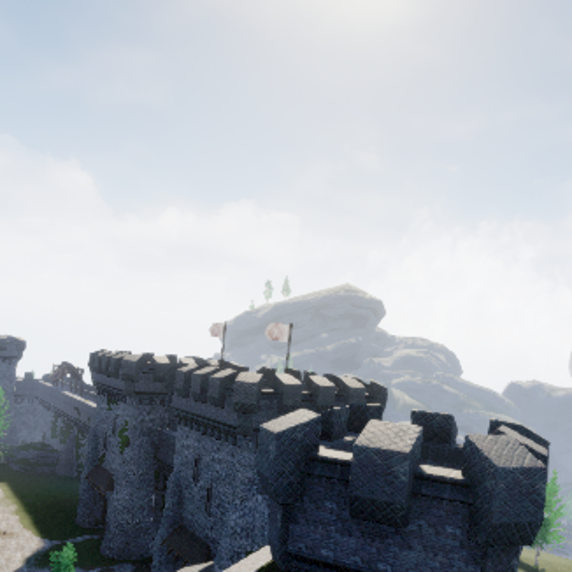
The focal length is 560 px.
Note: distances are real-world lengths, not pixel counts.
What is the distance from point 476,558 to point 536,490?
2.02 meters

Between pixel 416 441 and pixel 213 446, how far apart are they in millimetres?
24072

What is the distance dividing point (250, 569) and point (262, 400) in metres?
12.3

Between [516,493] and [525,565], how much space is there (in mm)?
52005

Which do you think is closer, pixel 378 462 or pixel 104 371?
pixel 378 462

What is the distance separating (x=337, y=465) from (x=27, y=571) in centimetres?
3910

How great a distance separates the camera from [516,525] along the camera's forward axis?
11.4 metres

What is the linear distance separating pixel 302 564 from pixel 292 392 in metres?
18.9

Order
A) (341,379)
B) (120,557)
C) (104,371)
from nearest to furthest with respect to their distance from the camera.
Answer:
(341,379) → (120,557) → (104,371)

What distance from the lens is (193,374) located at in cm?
3584

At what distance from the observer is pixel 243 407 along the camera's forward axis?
3114 cm

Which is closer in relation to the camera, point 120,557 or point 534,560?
point 120,557

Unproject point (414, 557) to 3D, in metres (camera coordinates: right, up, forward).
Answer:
(3.02, -6.40, 12.28)

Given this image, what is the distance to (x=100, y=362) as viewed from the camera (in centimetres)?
5361

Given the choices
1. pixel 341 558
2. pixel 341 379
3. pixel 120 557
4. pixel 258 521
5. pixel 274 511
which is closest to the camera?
pixel 341 558

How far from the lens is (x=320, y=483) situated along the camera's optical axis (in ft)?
44.5

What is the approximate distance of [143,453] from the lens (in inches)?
1870

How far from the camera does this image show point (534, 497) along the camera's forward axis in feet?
38.0

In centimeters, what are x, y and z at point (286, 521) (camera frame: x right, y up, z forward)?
(3, -616, 1371)

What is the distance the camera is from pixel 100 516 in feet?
170

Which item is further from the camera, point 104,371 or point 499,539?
point 104,371

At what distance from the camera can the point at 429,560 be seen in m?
12.1

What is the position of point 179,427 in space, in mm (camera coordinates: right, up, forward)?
(-7537, -10374, 38980)
